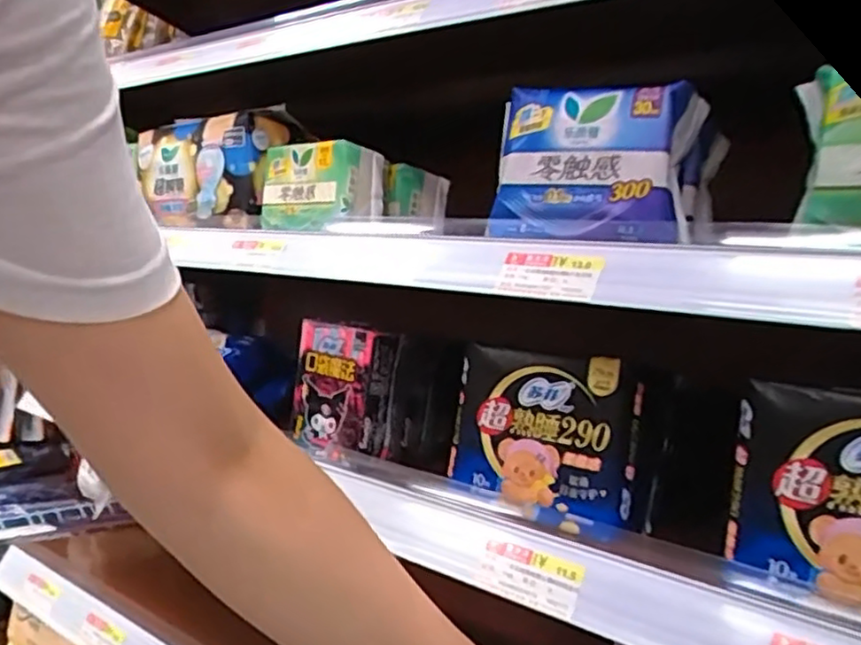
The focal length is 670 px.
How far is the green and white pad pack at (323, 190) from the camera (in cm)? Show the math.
Endpoints: (263, 184), (383, 184)
Physical span: about 10.2 cm
Span in pixels = 383 - 263 = 120 px
Depth = focal length * physical span / span in pixels = 670 * 10.2 / 120 = 56.9 cm
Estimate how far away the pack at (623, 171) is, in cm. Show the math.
Endpoints: (498, 162), (722, 161)
Physical span: about 15.0 cm
Span in pixels = sqrt((722 - 498)^2 + (162 - 161)^2) = 224 px
Depth = focal length * physical span / span in pixels = 670 * 15.0 / 224 = 44.9 cm
